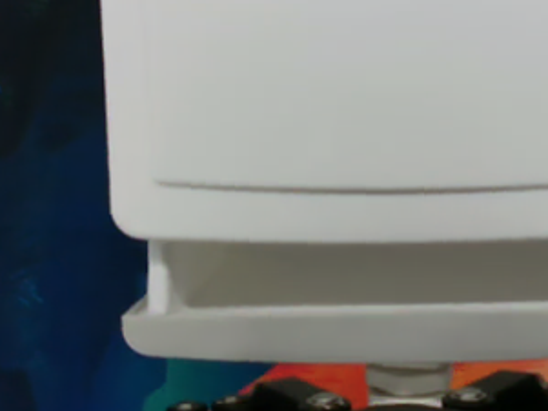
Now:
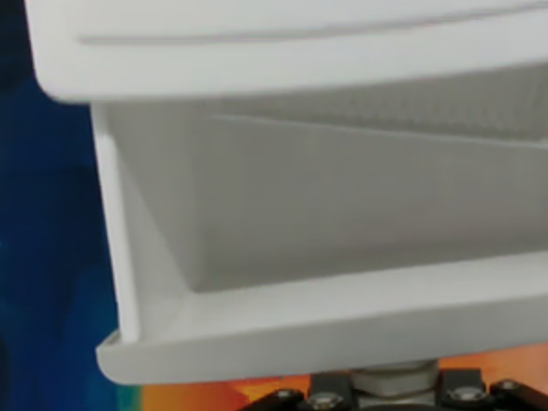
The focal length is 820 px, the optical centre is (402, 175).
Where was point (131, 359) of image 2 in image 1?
moved
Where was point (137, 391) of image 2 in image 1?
out of view
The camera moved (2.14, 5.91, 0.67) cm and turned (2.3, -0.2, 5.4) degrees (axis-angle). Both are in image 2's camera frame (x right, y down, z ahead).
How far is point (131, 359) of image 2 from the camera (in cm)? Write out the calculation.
Same point in image 1: it moved, so can't triangulate
Estimated depth ≈ 19.3 cm
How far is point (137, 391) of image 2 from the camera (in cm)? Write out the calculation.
Same point in image 1: out of view, so can't triangulate
Estimated depth ≈ 39.5 cm
